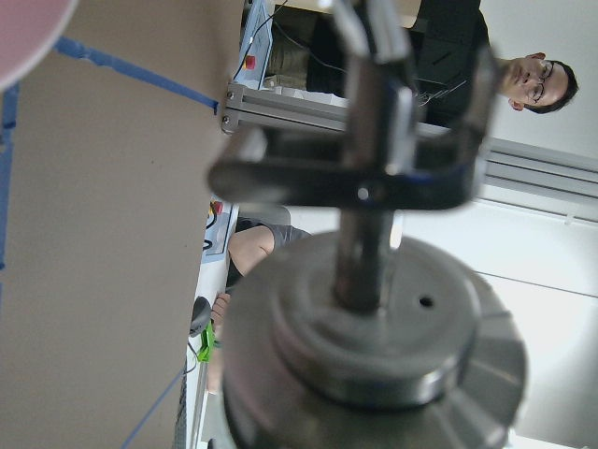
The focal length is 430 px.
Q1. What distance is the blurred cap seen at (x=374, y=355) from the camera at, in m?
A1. Approx. 0.108m

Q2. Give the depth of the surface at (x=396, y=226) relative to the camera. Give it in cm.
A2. Approx. 11.2cm

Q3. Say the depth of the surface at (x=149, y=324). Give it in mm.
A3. Approx. 492mm

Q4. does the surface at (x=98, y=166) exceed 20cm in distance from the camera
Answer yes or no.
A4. Yes

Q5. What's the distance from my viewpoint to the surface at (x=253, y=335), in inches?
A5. Approx. 4.8in

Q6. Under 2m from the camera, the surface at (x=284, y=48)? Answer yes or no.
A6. Yes

